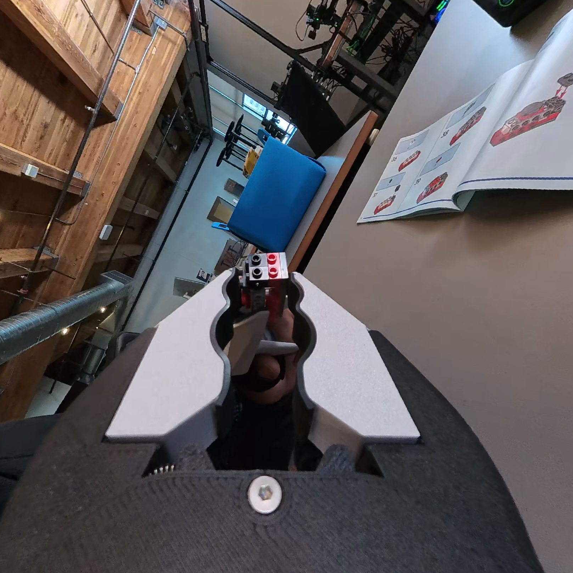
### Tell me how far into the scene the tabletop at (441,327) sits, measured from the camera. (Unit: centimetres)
about 20.8 centimetres

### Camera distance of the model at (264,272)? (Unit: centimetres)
about 14.4 centimetres

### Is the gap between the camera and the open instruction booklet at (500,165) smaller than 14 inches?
yep

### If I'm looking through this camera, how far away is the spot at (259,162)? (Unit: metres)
about 1.118 metres

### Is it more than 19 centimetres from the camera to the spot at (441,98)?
yep

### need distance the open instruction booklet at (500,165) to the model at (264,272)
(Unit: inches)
about 6.9 inches

